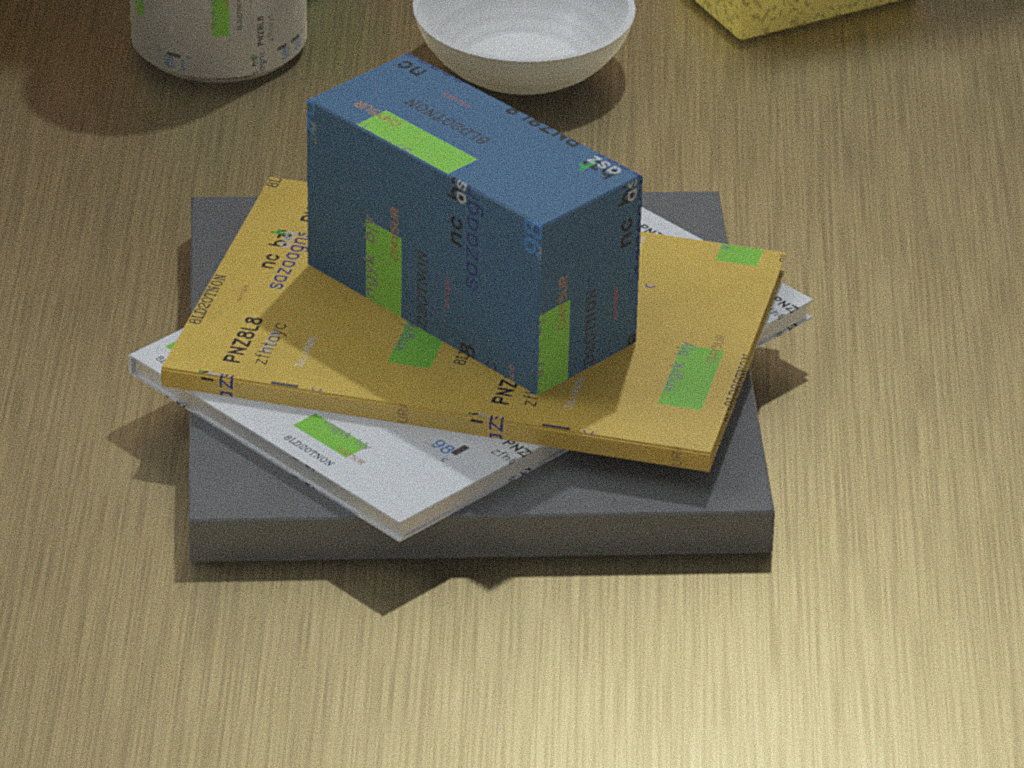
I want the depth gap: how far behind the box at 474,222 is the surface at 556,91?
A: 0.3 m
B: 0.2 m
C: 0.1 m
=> A
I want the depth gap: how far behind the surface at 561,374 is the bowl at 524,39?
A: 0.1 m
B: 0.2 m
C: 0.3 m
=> C
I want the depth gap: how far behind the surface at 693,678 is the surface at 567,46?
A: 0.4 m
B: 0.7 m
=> A
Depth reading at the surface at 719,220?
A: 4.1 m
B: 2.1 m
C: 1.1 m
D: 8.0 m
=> B
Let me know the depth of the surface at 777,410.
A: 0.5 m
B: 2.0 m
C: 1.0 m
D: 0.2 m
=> B
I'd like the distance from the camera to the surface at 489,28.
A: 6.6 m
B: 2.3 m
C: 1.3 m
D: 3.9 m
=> B
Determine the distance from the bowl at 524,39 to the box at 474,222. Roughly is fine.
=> 0.4 m
